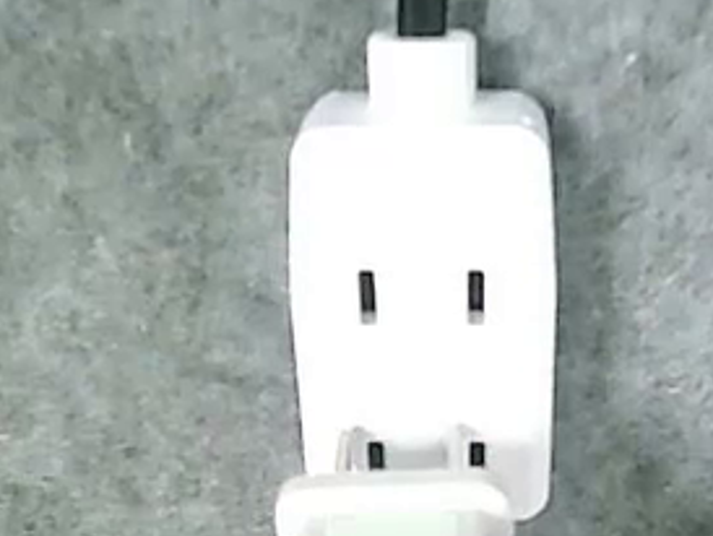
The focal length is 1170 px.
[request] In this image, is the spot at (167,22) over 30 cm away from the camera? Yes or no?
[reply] no
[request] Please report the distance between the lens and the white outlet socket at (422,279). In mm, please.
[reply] 130 mm, roughly.
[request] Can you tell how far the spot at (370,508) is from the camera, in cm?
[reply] The depth is 12.0 cm.
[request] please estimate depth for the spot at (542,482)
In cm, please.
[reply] 13.6 cm, roughly.
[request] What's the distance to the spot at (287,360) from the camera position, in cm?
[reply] Roughly 15.7 cm.
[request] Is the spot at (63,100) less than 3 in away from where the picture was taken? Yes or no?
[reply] no
